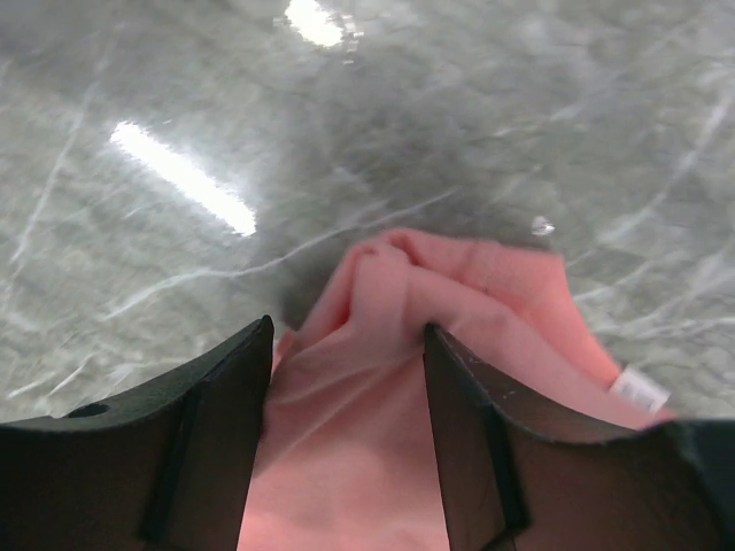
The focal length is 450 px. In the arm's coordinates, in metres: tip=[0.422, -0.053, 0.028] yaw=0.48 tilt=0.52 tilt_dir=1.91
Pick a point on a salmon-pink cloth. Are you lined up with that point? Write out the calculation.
Salmon-pink cloth: at (346, 481)
Where the gripper would land: (348, 331)
Gap right in the picture: about -0.002 m
Gap up in the picture: about -0.051 m
Picture right, in the arm's axes = (cos(yaw), sin(yaw)) = (cos(0.48), sin(0.48)) = (0.887, 0.462)
Picture up, in the arm's axes = (-sin(yaw), cos(yaw)) = (-0.462, 0.887)
Move = gap right * picture right + gap up * picture up = -0.002 * (0.887, 0.462) + (-0.051) * (-0.462, 0.887) = (0.022, -0.046) m
New position = tip + move = (0.422, -0.053) + (0.022, -0.046) = (0.444, -0.099) m
Distance to move = sqrt(0.022^2 + (-0.046)^2) = 0.051 m
Lined up (within 0.02 m)? 0.051 >= 0.02, so no
